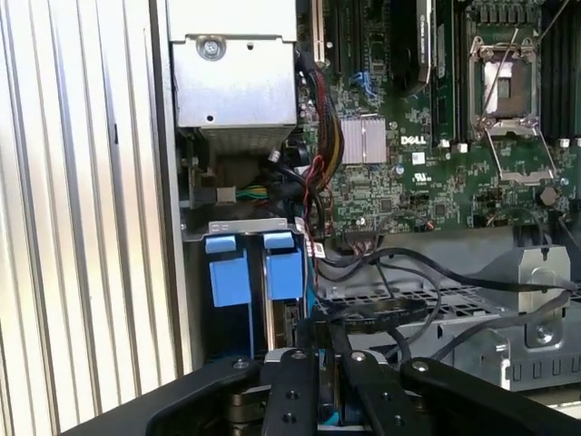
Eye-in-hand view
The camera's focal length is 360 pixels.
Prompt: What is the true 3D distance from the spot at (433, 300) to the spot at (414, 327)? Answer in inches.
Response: 2.5 inches

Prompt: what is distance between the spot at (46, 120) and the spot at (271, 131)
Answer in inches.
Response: 9.3 inches

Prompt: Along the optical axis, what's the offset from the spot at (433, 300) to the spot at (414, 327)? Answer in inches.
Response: -2.1 inches

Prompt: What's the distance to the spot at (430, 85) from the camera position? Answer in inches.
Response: 13.9 inches

